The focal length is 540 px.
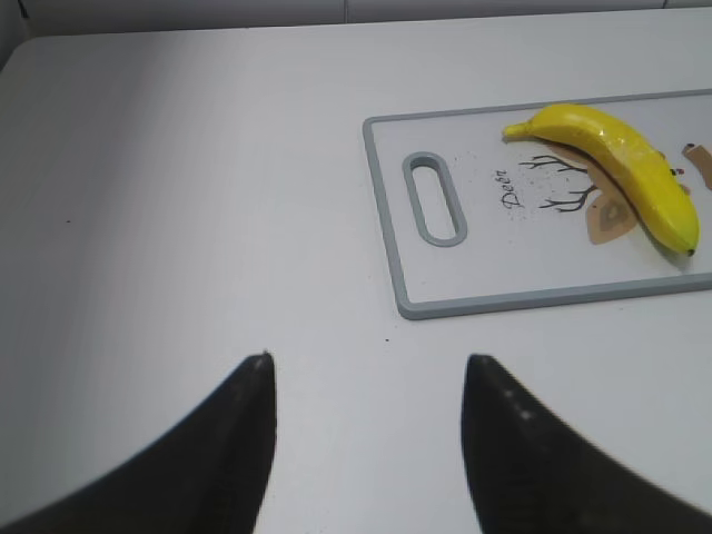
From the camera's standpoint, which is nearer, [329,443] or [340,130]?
[329,443]

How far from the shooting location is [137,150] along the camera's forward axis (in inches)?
19.78

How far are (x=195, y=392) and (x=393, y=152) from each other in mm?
264

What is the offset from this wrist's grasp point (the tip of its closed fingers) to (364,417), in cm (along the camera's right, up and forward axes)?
(0.1, -7.2, 22.3)

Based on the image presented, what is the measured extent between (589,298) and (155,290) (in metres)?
0.317

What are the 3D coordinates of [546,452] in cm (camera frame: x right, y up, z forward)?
(2.7, -2.9, 8.0)

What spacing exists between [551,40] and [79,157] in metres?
0.506

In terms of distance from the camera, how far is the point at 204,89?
56.2 centimetres

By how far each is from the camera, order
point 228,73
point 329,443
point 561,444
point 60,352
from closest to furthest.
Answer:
point 561,444 < point 329,443 < point 60,352 < point 228,73

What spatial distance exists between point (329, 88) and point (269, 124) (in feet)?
0.262

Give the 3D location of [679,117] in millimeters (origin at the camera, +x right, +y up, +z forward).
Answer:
(303, 127, 521)

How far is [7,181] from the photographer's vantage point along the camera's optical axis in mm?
477

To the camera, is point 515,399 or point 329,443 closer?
point 515,399

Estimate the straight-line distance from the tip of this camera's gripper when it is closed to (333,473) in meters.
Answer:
0.225

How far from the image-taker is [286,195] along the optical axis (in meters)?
0.467

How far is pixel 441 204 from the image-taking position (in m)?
0.455

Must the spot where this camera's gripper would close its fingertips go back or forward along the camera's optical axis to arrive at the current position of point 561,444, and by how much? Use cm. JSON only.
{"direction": "back", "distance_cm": 3.8}

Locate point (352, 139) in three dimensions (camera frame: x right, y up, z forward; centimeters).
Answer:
(-0.7, 10.5, 51.1)

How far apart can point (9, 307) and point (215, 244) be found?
0.489 feet

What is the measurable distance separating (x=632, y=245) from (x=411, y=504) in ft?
0.850

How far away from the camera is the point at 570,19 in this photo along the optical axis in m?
0.645

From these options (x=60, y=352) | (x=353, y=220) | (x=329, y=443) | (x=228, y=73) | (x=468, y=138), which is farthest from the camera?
(x=228, y=73)

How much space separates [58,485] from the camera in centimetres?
31.8

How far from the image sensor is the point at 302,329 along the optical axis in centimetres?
38.3

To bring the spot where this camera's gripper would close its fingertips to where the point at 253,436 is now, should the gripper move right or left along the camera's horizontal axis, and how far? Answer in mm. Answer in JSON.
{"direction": "left", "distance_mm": 21}

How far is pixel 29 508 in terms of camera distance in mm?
310

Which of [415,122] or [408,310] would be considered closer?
[408,310]
